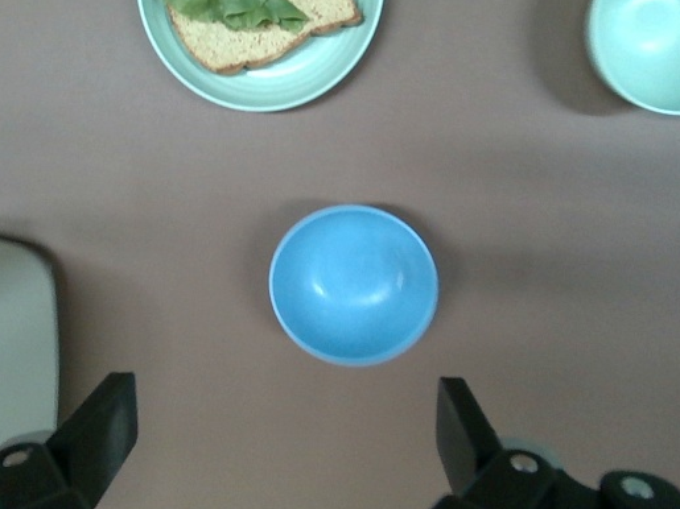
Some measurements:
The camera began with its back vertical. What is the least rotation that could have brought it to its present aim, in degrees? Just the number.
74
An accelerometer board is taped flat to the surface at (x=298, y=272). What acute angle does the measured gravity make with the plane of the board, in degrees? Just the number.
51
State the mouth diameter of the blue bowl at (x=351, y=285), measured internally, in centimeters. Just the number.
12.9
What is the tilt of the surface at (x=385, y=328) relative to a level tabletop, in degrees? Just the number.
47
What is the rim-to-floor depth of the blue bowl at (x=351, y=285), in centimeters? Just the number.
3.7
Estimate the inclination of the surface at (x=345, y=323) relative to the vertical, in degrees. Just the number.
56
